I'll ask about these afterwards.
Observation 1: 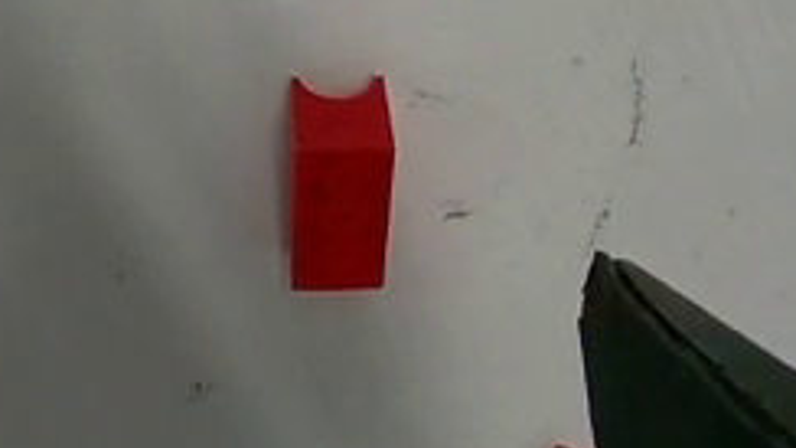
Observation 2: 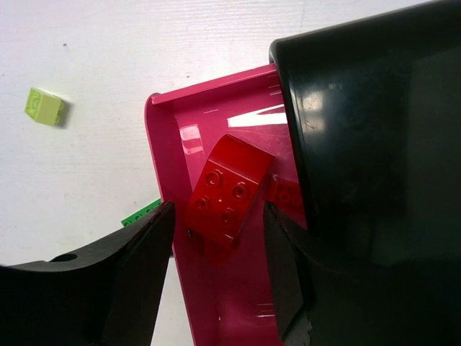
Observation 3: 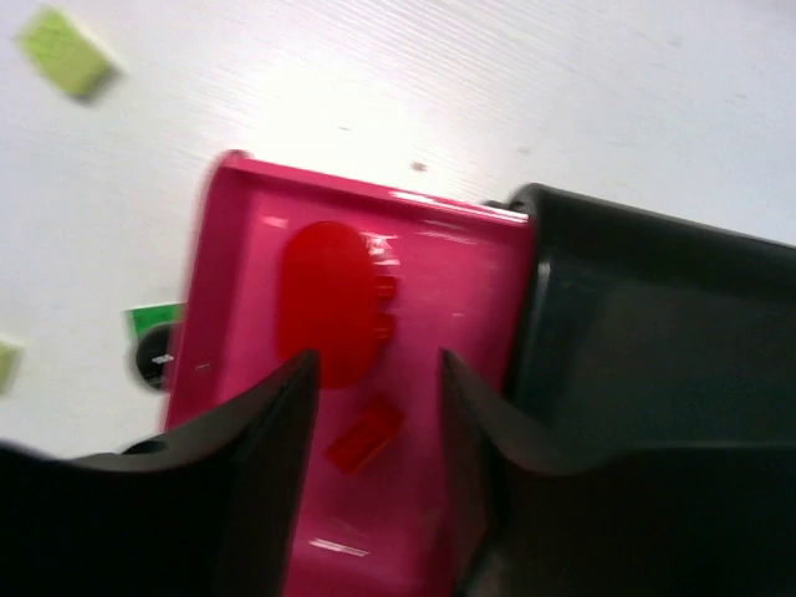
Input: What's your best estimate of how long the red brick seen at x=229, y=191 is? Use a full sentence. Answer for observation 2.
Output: The true length of the red brick seen at x=229, y=191, not its pixel size, is 5.7 centimeters.
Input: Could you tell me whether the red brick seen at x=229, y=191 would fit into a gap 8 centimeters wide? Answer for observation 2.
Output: yes
